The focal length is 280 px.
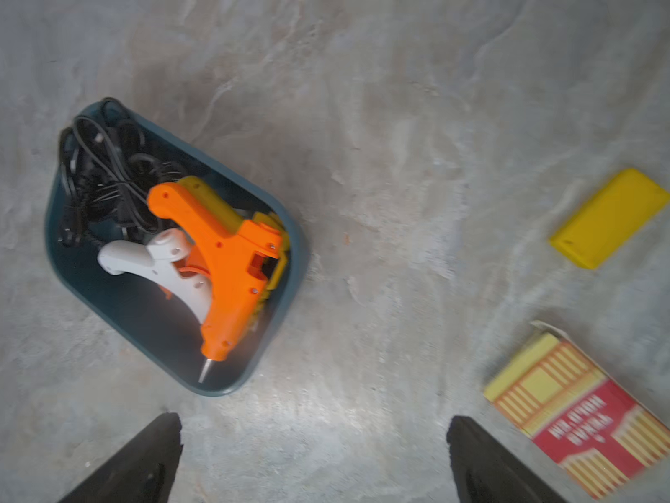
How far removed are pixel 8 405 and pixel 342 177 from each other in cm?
59.5

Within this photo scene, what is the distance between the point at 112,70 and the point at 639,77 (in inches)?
18.99

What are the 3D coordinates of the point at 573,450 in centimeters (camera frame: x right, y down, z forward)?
(17.3, 13.5, 21.3)

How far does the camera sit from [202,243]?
0.686 feet

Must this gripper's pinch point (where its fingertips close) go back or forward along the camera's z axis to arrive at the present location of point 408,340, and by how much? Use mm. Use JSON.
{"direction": "forward", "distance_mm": 161}

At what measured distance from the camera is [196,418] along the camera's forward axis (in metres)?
0.306

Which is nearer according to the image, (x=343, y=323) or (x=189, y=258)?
(x=189, y=258)

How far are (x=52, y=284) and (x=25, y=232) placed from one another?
8.1 cm

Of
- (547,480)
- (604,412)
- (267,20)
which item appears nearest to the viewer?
(604,412)

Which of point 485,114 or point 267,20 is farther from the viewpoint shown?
point 267,20

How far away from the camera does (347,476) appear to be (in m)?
0.269

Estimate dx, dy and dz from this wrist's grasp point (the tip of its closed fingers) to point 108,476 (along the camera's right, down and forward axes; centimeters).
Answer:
(-4.6, -0.6, -3.3)

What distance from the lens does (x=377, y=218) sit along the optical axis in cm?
25.5

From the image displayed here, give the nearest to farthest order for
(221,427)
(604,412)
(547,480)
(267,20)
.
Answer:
(604,412), (547,480), (267,20), (221,427)

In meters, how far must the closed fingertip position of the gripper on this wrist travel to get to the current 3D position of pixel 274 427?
0.233

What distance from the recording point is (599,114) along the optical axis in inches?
8.71

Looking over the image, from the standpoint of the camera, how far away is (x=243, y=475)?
29.5 cm

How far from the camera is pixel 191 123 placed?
0.294 metres

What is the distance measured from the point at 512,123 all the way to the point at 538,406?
0.200 m

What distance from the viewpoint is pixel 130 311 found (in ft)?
0.840

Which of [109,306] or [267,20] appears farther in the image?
[267,20]

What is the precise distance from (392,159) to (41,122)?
0.448 m

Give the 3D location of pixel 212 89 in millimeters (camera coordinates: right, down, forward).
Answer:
(-126, -154, 287)

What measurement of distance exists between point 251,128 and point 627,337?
347mm

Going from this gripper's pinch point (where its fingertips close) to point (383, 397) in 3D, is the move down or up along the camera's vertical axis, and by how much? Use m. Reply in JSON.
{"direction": "down", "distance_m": 0.071}

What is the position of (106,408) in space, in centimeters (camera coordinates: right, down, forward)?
(-29.9, 19.2, 33.7)

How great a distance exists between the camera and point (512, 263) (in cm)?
23.4
